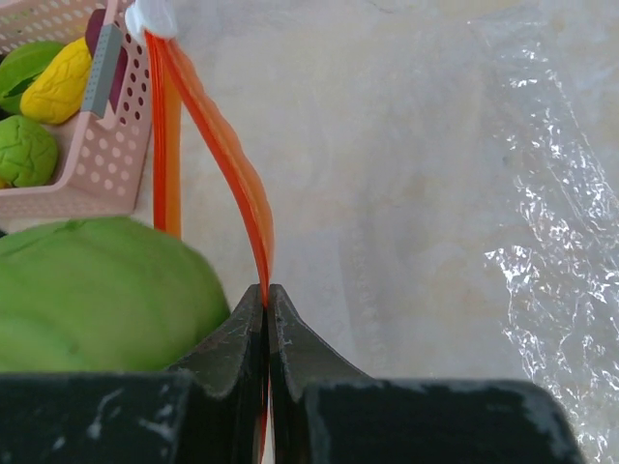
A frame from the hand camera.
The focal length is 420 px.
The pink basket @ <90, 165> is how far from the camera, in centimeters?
31.5 centimeters from the camera.
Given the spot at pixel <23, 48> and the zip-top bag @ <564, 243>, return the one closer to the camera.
It looks like the zip-top bag @ <564, 243> is nearer.
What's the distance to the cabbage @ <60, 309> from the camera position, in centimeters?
8.5 centimeters from the camera.
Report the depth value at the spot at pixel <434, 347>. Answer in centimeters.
I'd estimate 26.0 centimeters.
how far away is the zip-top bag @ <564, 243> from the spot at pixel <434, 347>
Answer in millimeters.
Around 97 millimeters, point to point.
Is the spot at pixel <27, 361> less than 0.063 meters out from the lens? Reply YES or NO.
NO
